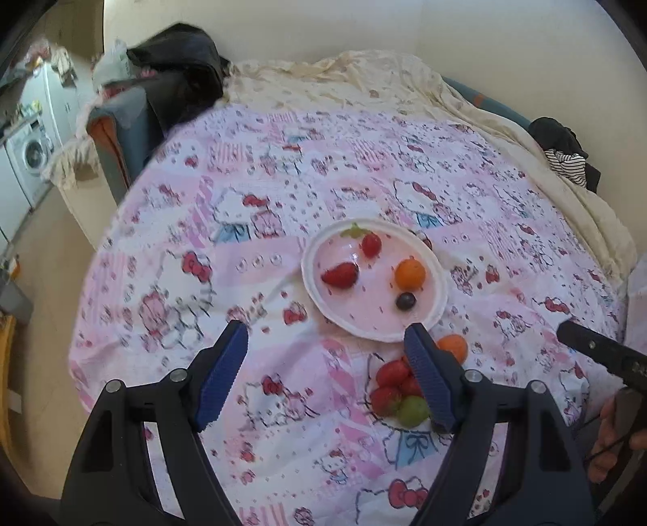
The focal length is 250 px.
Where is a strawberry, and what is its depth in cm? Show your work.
Pixel: (341, 275)
Edges: (326, 284), (358, 269)
Size in the image = sqrt((358 - 326)^2 + (284 - 269)^2) = 35 px
Real size ≈ 4.4 cm
Distance = focal length * real size / size in the image = 250 * 4.4 / 35 = 31.4 cm
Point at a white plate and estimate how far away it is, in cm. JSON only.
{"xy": [309, 279], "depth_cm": 29.6}
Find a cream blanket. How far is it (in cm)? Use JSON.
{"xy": [344, 81], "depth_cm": 108.6}
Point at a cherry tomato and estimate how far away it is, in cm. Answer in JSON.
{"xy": [371, 245], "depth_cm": 35.1}
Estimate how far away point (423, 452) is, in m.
0.176
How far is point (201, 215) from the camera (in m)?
0.335
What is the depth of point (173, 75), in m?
0.554
